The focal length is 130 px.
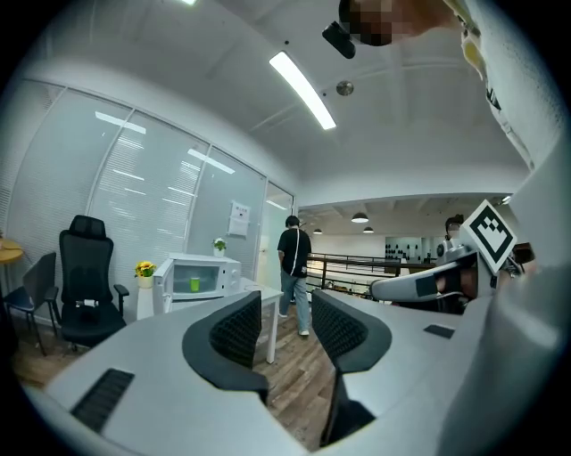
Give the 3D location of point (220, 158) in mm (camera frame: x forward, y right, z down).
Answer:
(1703, -919, -951)

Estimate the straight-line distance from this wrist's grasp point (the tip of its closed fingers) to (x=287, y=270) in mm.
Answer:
1840

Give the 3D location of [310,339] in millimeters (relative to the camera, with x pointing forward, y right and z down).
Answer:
(1388, 324, 1468)

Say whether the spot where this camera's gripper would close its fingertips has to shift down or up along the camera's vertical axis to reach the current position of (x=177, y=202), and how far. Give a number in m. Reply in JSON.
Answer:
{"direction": "up", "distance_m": 0.304}

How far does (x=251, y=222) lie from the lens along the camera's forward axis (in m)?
2.125

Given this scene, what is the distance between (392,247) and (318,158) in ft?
19.551

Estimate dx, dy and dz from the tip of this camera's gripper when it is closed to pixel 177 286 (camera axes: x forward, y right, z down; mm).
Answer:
(525, -653, 316)

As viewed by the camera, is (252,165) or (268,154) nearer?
(252,165)

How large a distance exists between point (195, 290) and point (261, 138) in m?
2.633

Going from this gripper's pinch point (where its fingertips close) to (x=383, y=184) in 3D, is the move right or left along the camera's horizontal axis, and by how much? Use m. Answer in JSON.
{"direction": "right", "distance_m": 1.778}

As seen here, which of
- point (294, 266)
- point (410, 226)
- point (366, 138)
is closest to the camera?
point (294, 266)

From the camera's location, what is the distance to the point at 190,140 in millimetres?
1341

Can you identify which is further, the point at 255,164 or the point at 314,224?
the point at 314,224

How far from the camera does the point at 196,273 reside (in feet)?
2.412

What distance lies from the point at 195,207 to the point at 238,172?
2.817ft

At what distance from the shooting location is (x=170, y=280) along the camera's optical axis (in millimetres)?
577

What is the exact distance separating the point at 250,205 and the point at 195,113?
62.71 inches

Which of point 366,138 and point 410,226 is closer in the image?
point 366,138

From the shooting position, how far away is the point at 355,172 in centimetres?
247.2

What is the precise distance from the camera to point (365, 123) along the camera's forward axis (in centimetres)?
212.2

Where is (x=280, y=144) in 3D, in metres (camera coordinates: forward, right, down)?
(2.738, -0.105, -1.780)

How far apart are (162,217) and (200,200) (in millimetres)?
485

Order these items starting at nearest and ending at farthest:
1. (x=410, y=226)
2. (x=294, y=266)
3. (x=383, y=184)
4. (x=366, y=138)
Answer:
(x=294, y=266), (x=383, y=184), (x=366, y=138), (x=410, y=226)

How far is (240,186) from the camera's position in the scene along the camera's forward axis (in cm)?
196.9

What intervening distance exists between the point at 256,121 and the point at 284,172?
3.858ft

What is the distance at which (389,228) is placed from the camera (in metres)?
5.527

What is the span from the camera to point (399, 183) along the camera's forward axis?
1.916 metres
